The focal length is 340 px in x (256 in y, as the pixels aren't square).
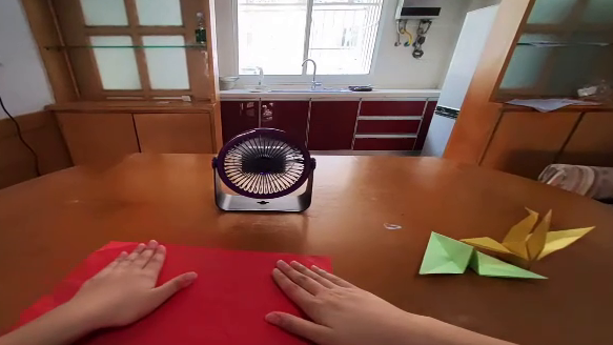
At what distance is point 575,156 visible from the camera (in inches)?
80.67

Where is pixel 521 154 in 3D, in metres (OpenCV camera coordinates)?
(1.101, -0.109, 1.984)

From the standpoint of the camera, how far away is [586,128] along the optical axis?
2.063m

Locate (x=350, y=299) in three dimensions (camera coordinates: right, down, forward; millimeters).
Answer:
(40, 157, 305)

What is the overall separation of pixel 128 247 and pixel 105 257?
32 millimetres

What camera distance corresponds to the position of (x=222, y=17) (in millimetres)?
2539

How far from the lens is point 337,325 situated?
27.2 centimetres

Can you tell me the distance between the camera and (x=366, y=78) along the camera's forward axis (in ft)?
12.174

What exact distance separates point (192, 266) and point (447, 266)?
30.5cm

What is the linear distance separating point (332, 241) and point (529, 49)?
2026mm

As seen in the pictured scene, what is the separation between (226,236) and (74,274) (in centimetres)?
20.3

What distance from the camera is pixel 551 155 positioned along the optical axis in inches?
80.81

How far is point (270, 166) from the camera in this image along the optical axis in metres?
0.549

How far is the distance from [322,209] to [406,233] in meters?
0.147

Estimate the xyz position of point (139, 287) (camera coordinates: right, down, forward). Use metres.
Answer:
(-0.161, 0.147, 0.288)

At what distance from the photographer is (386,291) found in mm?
367

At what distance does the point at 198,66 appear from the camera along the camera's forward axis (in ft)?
6.017
